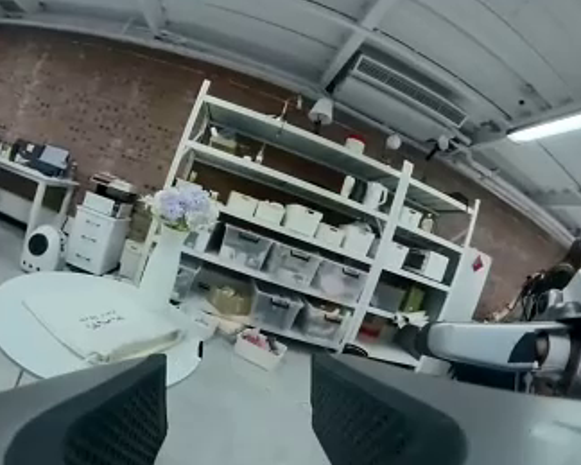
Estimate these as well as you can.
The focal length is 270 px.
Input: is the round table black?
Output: no, the round table is white.
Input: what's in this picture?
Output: it's a tilted view of a workshop-like room with a brick wall, white shelves full of bins, a round white table with a vase of flowers, and dark gripper fingers in front.
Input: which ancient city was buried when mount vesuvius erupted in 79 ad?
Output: pompeii
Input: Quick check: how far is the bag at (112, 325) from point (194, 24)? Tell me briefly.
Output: Best guess: 10.8ft.
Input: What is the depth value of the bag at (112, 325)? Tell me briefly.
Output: Maybe 1.6ft.
